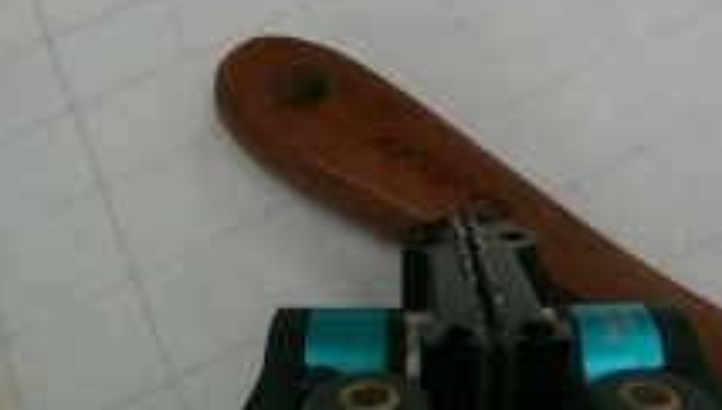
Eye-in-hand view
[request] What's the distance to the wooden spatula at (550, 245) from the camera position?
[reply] About 94 mm.
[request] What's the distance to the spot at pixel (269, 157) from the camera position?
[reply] About 122 mm.
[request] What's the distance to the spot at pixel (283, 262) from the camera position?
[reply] About 121 mm.
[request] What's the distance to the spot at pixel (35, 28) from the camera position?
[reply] About 154 mm.
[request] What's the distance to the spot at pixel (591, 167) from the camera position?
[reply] About 123 mm.
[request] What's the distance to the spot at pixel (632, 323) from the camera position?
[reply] About 77 mm.
